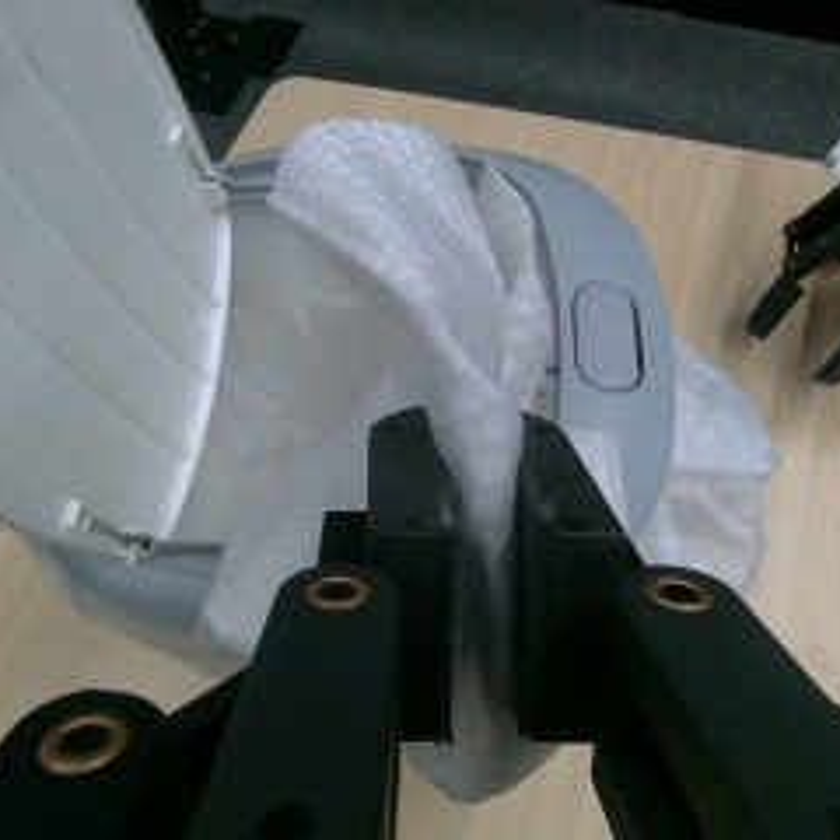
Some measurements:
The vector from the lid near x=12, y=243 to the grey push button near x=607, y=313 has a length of 17 centimetres.
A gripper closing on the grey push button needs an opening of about 2 centimetres.
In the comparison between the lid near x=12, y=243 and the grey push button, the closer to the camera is the lid.
